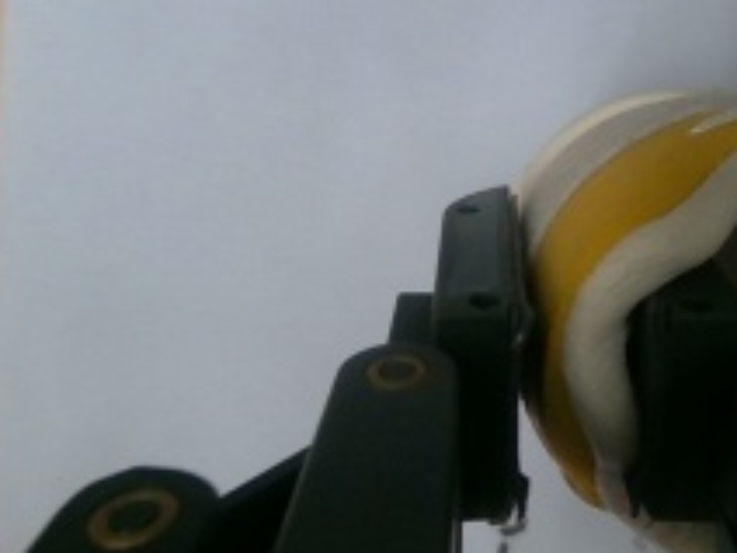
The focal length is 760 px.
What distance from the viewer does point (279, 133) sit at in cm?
17.1

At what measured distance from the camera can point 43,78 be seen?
18.3 centimetres

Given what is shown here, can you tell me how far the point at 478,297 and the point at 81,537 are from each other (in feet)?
0.14

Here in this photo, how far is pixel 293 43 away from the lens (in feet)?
0.55

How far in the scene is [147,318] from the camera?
0.19 meters

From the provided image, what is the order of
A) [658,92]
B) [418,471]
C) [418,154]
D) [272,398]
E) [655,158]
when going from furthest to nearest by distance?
[272,398] → [418,154] → [658,92] → [655,158] → [418,471]

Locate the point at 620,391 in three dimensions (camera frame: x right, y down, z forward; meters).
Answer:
(0.028, 0.013, 0.080)

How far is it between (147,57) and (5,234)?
0.186 ft

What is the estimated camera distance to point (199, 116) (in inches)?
6.89

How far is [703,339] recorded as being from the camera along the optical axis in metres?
0.07

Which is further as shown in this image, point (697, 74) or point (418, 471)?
point (697, 74)

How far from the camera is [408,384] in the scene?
2.86 inches

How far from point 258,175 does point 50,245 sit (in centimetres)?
5.5

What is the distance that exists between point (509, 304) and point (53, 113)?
5.58 inches

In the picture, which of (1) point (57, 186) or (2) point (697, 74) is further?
(1) point (57, 186)

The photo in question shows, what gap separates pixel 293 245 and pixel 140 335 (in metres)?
0.04

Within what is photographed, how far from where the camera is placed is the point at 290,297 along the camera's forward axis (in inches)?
7.07

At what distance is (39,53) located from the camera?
7.16 inches

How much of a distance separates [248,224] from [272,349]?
0.098 ft

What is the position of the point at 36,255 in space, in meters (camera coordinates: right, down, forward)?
(-0.077, -0.006, 0.193)

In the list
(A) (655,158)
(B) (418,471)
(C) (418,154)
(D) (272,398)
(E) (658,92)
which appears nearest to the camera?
(B) (418,471)

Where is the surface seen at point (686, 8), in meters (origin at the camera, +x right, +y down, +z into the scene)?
(0.065, -0.055, 0.144)

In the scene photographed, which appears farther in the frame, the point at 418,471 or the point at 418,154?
the point at 418,154
